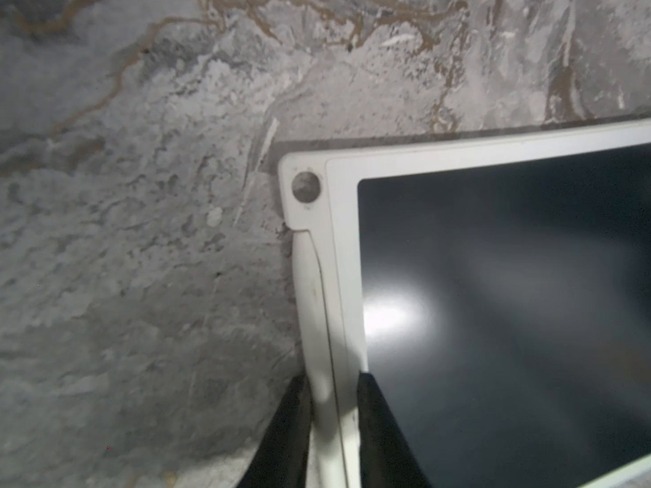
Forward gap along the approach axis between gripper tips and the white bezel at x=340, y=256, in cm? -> 0.9 centimetres
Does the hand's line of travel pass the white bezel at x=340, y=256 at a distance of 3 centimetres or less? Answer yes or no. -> No
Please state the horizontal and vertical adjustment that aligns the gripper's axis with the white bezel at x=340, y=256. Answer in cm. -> Right 0.2 centimetres / up 4.3 centimetres
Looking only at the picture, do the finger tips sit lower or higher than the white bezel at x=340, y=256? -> Lower
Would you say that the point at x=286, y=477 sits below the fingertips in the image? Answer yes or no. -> Yes
